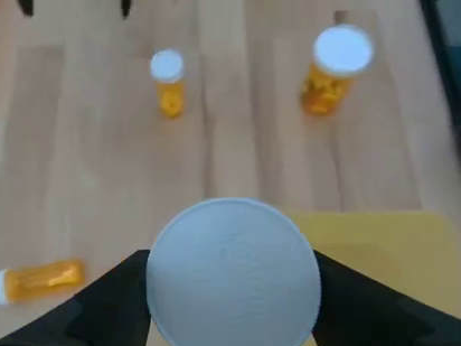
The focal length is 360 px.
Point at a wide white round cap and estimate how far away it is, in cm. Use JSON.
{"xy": [235, 287], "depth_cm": 9.1}
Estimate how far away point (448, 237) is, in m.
0.235
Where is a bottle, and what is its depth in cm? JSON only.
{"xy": [342, 50], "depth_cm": 28.3}
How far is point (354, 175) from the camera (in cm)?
32.0
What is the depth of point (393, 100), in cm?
34.3
